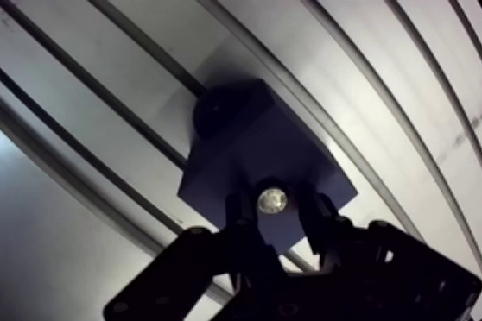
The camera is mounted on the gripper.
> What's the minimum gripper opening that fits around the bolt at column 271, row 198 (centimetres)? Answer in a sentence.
The real-world width of the bolt at column 271, row 198 is close to 1.7 cm.
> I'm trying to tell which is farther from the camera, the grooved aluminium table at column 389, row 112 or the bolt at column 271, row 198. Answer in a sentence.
As for the grooved aluminium table at column 389, row 112 and the bolt at column 271, row 198, the farther away is the grooved aluminium table.
